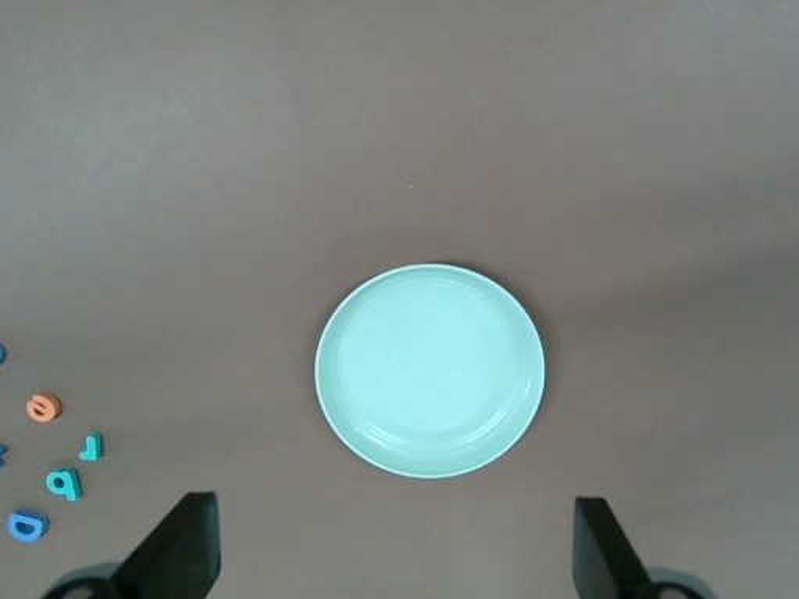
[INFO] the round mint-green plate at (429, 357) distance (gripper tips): 37.6 centimetres
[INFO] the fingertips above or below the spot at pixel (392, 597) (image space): above
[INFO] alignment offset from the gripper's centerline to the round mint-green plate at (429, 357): 0.3 centimetres right; 4.3 centimetres down
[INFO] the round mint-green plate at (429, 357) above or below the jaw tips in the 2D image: above
